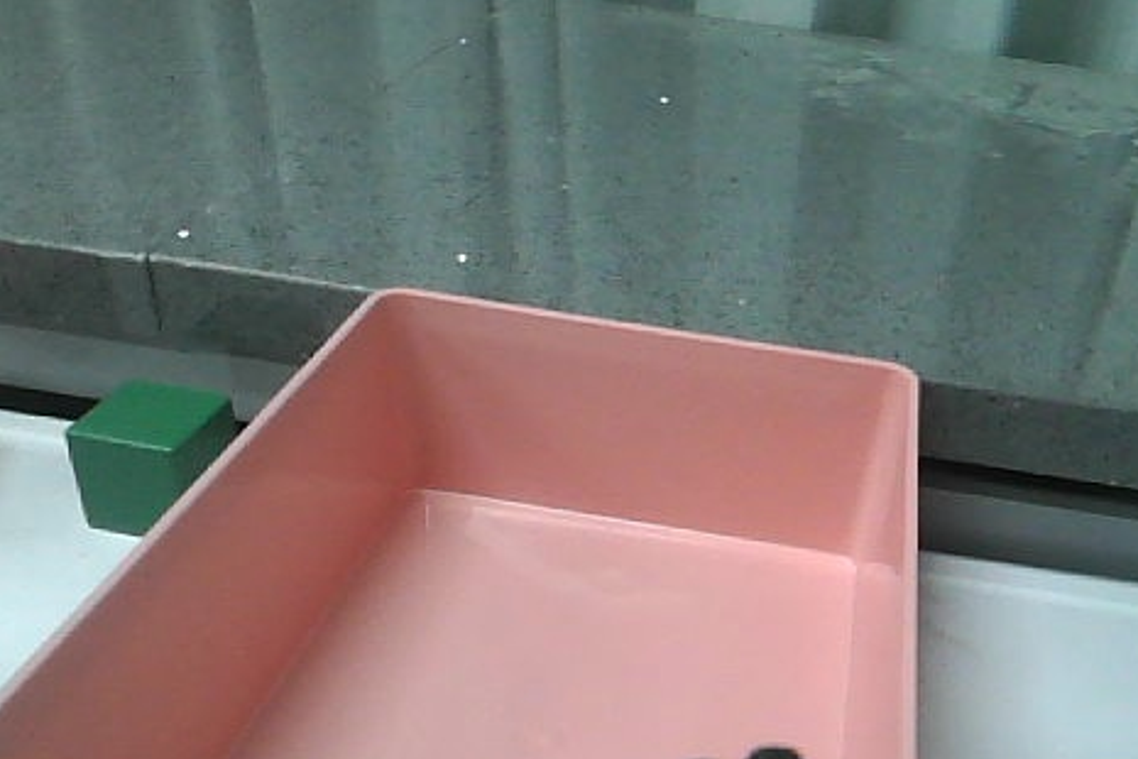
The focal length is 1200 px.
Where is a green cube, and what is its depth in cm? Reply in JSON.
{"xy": [143, 446], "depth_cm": 50.8}
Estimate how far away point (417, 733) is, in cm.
45.1
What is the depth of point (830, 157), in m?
0.78
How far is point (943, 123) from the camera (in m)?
0.87
